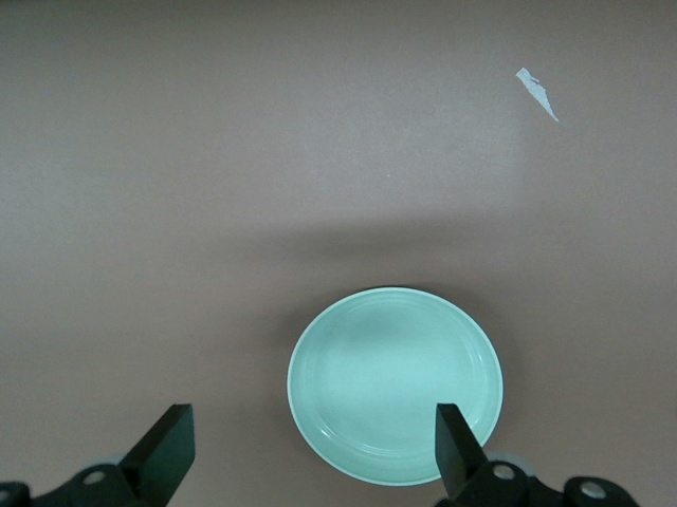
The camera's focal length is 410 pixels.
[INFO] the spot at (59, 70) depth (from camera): 383 millimetres.
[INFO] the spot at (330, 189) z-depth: 377 millimetres.
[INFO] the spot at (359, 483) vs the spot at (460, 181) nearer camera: The spot at (460, 181).
